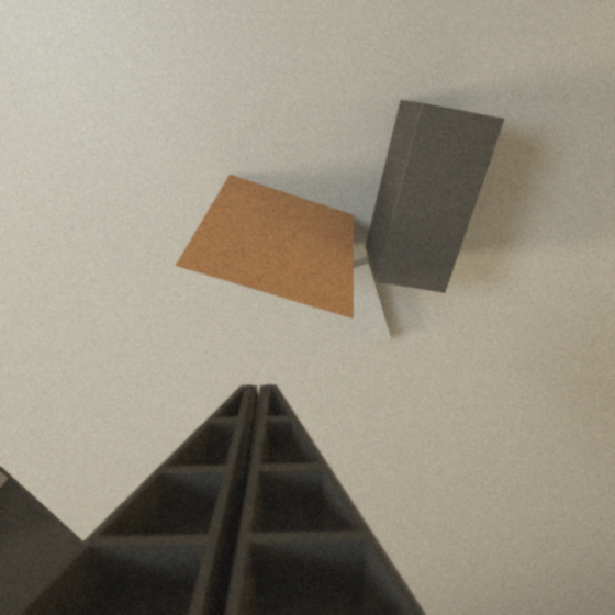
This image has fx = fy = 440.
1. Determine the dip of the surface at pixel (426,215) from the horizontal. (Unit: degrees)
0
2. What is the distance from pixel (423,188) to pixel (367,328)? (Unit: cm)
13.2
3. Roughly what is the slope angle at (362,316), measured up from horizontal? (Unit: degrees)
0
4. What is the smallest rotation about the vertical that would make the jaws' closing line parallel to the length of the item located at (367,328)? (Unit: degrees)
73
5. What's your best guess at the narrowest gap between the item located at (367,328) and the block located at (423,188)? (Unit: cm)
0.7
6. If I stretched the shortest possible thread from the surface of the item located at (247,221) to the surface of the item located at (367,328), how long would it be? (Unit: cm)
1.4
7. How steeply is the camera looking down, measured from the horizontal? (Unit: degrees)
64
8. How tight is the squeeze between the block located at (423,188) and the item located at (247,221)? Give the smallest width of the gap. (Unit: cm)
1.4
